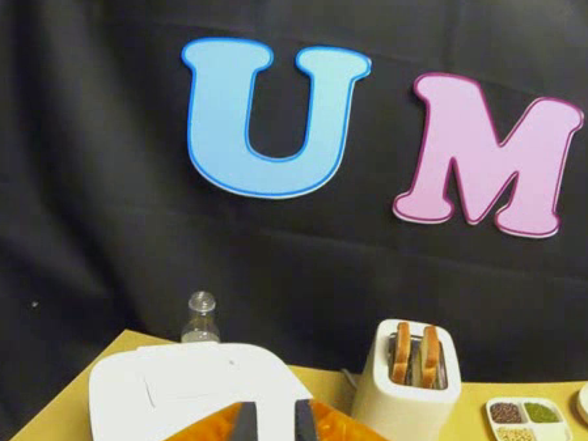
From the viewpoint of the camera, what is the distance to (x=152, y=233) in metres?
0.746

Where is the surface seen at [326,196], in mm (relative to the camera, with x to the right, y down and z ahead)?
(58, -47, 731)

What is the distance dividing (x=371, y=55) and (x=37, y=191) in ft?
2.305

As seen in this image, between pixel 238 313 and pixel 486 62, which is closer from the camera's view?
pixel 486 62

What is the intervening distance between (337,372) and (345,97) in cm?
56.7

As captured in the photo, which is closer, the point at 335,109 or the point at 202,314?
the point at 202,314

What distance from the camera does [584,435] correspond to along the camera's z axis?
52.6 centimetres

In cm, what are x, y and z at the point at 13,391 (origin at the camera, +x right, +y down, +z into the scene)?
(-67.1, 47.9, 76.8)

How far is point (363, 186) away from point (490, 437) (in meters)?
0.546

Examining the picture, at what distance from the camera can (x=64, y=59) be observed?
0.647 meters

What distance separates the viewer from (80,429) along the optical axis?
1.566 feet

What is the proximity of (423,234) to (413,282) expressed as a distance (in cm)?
10.3

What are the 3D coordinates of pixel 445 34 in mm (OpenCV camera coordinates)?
(276, -374, 647)

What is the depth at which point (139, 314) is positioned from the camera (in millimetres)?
776

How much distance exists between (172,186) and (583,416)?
930 millimetres

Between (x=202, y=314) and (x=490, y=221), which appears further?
(x=490, y=221)

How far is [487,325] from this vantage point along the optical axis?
2.480 feet

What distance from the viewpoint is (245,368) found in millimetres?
457

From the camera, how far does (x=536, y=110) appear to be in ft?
2.138

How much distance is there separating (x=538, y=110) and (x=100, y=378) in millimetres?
827

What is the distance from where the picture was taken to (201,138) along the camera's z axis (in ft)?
2.363
